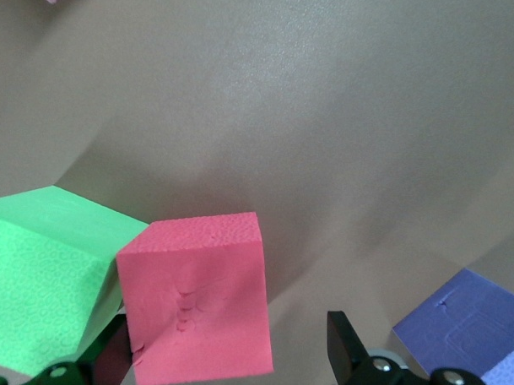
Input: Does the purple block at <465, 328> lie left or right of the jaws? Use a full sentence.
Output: To reach the purple block at <465, 328>, the hand has to go right.
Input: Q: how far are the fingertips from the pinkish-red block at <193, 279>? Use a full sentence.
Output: The distance separating the pinkish-red block at <193, 279> from the fingertips is 42 mm.
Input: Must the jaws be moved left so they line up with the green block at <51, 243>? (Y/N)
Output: Y
